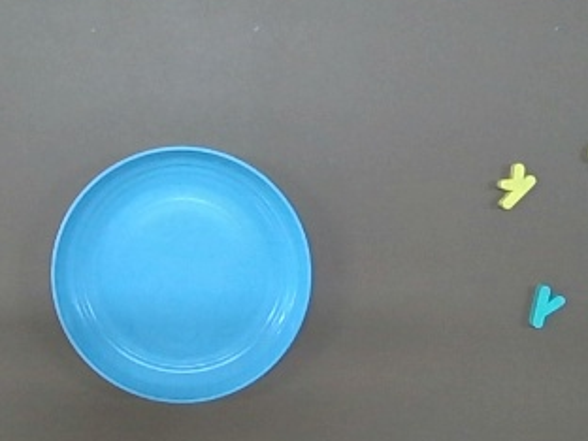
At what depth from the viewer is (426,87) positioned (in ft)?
1.927

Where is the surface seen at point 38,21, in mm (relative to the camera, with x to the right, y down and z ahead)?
(-195, -152, 538)

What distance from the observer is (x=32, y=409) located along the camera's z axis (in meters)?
0.565

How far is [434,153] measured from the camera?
593 millimetres

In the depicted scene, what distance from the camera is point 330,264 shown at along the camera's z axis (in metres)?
0.589

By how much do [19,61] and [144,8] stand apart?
0.341ft

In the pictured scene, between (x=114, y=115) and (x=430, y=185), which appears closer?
(x=114, y=115)

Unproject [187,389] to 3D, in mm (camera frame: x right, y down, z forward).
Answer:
(-83, 130, 559)

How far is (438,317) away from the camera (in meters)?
0.607

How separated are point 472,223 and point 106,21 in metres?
0.328

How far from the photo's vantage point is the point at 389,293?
59.9 centimetres

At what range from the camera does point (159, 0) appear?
0.551 metres

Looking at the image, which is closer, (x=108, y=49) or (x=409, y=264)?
(x=108, y=49)

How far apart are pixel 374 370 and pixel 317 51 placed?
258 mm

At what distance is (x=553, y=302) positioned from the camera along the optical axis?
61.7 cm

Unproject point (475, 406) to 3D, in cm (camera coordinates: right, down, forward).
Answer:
(14.7, 15.2, 61.8)

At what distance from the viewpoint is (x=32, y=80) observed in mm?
542

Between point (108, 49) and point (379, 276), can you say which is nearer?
point (108, 49)

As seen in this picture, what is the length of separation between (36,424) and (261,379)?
185mm

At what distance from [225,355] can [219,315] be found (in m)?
0.031

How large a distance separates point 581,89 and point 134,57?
0.352 meters
